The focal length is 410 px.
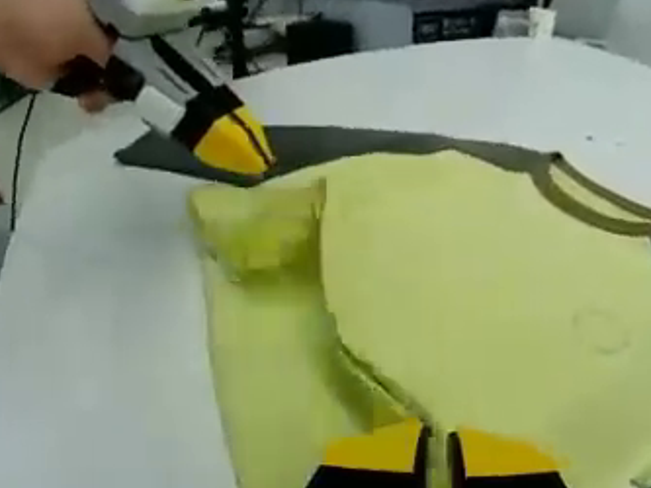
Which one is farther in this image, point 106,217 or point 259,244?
point 106,217

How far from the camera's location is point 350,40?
8.089ft

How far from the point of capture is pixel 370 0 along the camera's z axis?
2144mm

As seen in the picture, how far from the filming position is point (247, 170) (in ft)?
0.846

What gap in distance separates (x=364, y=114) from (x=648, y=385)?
391 mm

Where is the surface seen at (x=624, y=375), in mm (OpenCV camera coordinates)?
(136, 65, 150)

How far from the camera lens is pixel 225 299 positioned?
0.239 m

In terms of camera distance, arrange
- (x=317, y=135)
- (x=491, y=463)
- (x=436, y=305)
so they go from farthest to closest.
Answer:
(x=317, y=135) > (x=436, y=305) > (x=491, y=463)

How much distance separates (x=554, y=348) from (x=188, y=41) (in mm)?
312

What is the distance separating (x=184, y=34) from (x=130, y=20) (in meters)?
0.071

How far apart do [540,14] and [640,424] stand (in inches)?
37.41

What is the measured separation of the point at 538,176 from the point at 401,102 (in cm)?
22.3

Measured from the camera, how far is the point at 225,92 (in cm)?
27.7

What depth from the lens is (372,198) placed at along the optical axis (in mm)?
282

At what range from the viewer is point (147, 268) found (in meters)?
0.278

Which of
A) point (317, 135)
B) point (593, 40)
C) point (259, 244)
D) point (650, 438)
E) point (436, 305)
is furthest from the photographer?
point (593, 40)

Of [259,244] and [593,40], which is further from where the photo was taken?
[593,40]

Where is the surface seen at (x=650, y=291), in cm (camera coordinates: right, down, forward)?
(18.8, 3.0, 18.9)

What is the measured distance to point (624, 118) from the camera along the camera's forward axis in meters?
0.409

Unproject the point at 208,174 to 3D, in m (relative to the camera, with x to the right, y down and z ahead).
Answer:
(-0.111, -0.063, 0.373)

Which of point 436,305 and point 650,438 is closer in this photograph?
point 650,438

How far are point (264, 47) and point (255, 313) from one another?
429.6 centimetres

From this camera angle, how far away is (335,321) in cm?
21.1
